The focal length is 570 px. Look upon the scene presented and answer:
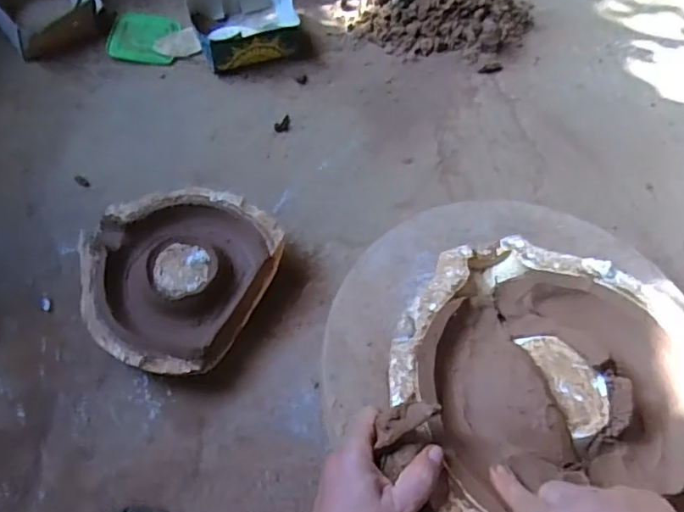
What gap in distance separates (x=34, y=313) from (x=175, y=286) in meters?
0.239

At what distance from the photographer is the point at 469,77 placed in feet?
4.006

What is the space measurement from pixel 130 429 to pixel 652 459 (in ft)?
2.035

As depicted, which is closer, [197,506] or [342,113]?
[197,506]

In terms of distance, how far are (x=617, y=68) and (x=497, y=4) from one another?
29.4 cm

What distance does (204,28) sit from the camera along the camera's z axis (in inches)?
46.20

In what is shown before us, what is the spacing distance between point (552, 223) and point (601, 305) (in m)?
0.134

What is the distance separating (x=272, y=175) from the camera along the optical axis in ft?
3.339

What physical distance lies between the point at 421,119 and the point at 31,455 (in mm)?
869

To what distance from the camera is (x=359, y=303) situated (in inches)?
22.69

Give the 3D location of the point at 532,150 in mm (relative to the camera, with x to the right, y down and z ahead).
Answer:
(363, -200, 1115)

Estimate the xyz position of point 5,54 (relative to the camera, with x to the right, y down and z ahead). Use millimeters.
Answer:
(-656, -392, 1107)

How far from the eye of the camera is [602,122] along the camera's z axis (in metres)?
1.169

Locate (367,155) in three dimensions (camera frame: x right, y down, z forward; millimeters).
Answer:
(46, -182, 1052)

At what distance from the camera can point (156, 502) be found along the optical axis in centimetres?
71.6

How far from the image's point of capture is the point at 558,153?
111.5 cm

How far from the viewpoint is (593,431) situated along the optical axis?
19.05 inches

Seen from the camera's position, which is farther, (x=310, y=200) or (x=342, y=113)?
(x=342, y=113)

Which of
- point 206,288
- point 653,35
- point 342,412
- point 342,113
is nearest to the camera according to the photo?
point 342,412

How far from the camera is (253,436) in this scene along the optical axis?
0.774 metres

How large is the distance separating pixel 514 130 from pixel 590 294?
63.8cm

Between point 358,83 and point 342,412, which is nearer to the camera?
point 342,412

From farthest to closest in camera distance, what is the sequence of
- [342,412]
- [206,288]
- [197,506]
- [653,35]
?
[653,35], [206,288], [197,506], [342,412]
